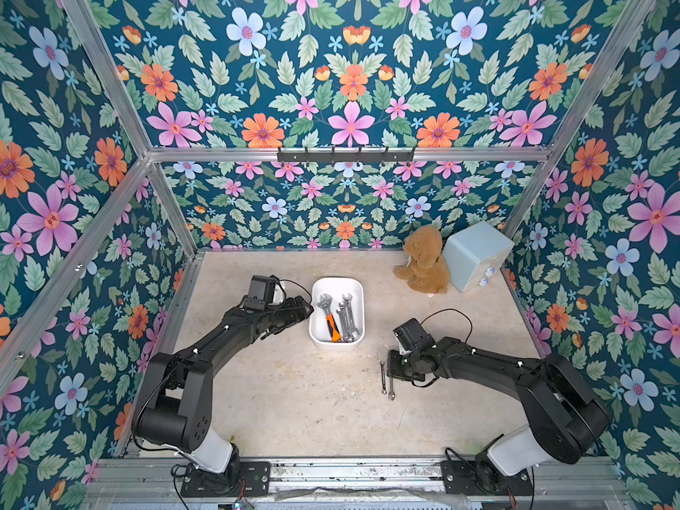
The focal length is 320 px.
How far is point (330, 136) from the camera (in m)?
0.933
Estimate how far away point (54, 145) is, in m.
0.662
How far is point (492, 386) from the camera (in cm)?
55.6
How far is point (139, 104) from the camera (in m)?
0.859
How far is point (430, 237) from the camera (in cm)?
98.8
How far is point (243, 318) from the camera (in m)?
0.653
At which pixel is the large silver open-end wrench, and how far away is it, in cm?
(352, 332), 98.5 cm
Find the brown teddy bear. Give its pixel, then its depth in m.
(426, 270), 1.041 m
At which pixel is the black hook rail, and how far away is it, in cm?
(331, 156), 94.0 cm
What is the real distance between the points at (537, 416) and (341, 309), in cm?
65.3
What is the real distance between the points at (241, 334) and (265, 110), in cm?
61.0
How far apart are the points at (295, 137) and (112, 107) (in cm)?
47.5
